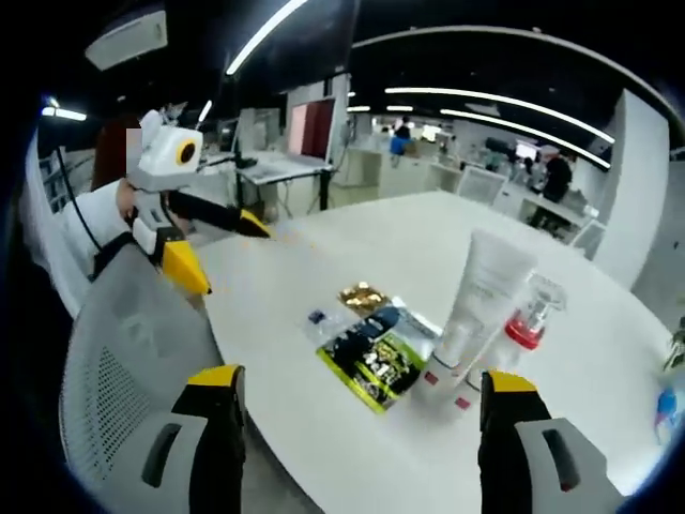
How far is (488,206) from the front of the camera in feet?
5.745

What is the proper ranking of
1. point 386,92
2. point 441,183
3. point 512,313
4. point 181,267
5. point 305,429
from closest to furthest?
point 181,267
point 512,313
point 305,429
point 441,183
point 386,92

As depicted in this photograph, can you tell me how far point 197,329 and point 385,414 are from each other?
0.278m

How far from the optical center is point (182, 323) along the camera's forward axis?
24.3 centimetres

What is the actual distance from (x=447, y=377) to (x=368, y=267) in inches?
11.76

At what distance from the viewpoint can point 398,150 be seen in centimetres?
273.4

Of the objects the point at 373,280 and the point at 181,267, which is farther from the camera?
the point at 373,280

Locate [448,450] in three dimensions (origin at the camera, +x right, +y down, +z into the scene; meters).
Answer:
(0.098, 0.195, 0.166)

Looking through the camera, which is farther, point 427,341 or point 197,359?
point 427,341

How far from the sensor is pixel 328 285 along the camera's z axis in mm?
395

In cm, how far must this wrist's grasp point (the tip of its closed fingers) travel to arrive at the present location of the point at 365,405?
13.4

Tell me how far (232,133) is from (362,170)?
8.665 ft

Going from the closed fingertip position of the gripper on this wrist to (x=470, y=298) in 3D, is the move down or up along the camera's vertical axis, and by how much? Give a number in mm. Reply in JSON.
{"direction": "up", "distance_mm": 28}

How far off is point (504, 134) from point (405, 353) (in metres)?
4.812

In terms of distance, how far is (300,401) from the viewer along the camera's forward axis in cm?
21.6

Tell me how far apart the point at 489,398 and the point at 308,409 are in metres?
0.202

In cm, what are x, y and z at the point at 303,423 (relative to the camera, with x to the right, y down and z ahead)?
(-5.6, 16.6, 19.3)

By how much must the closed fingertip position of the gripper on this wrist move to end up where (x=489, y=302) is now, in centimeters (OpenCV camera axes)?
(10.0, -2.6, 3.7)

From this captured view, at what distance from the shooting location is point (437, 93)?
3.463 m

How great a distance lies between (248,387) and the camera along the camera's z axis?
0.721ft

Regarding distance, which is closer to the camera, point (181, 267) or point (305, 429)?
point (181, 267)

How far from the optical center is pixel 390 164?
9.008 ft

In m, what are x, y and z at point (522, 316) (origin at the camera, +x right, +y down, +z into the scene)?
(0.140, 0.042, 0.150)

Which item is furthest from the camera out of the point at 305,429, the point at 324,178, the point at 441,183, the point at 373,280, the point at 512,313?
the point at 441,183

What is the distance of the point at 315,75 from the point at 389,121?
14.998ft

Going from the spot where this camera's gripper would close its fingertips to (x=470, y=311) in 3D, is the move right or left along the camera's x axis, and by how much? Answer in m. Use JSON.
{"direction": "right", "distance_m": 0.088}

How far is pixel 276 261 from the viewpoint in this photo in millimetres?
447
